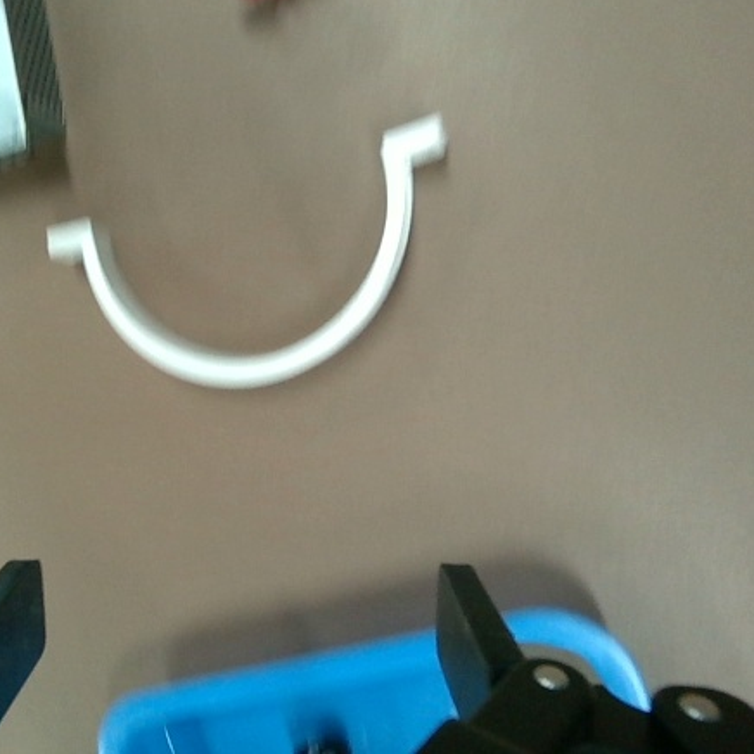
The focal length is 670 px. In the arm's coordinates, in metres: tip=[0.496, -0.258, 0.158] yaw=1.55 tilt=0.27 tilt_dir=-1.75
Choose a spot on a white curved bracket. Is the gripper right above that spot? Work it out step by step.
White curved bracket: at (417, 144)
Going straight down, the gripper lands at: (351, 457)
Offset right in the picture ≈ 0.034 m
Offset up in the picture ≈ 0.143 m
Picture right, in the arm's axes = (cos(yaw), sin(yaw)) = (cos(1.55), sin(1.55)) = (0.021, 1.000)
Picture up, in the arm's axes = (-sin(yaw), cos(yaw)) = (-1.000, 0.021)
Move = offset right × picture right + offset up × picture up = 0.034 × (0.021, 1.000) + 0.143 × (-1.000, 0.021) = (-0.142, 0.037) m
Target = tip + move = (0.496, -0.258) + (-0.142, 0.037) = (0.354, -0.221) m
Length of the move = √((-0.142)² + 0.037²) = 0.147 m
Lined up (within 0.02 m)? 0.147 ≥ 0.02, so no
